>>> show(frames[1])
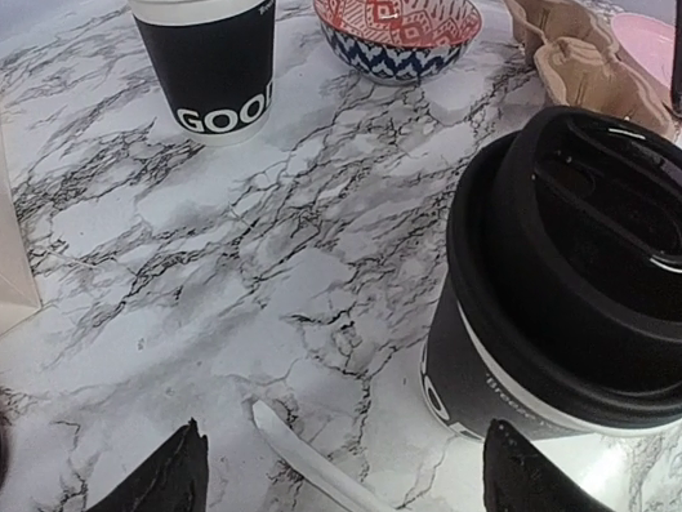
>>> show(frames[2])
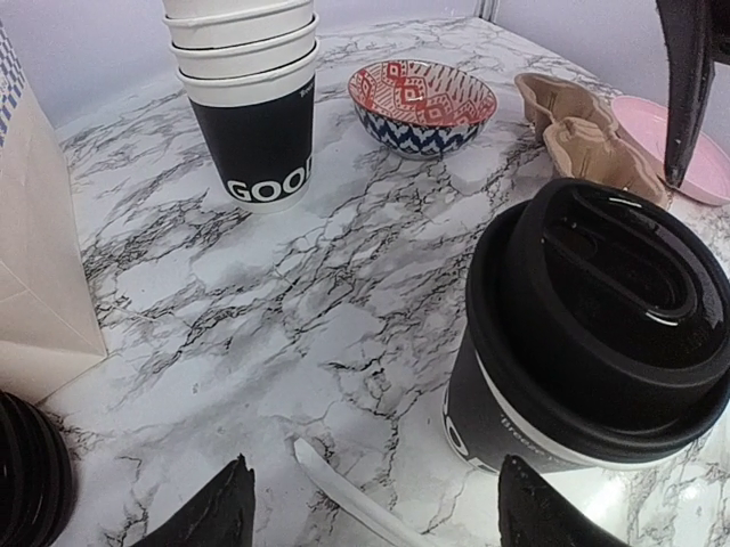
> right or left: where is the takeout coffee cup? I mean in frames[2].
right
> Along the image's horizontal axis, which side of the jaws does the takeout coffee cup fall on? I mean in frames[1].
right
